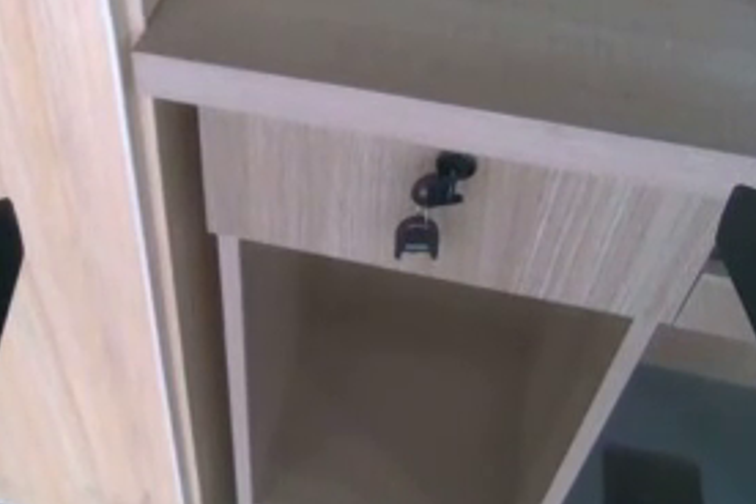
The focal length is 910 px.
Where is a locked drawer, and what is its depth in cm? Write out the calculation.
Location: (590, 242)
Endpoints: (203, 166), (703, 263)
Size in pixels = √((703 - 203)² + (263 - 166)²) = 509 px
Real size ≈ 28.7 cm
Depth = focal length × real size / size in pixels = 910 × 28.7 / 509 = 51.3 cm
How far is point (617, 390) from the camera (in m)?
0.62
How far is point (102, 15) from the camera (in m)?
0.45
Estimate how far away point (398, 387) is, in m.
1.02
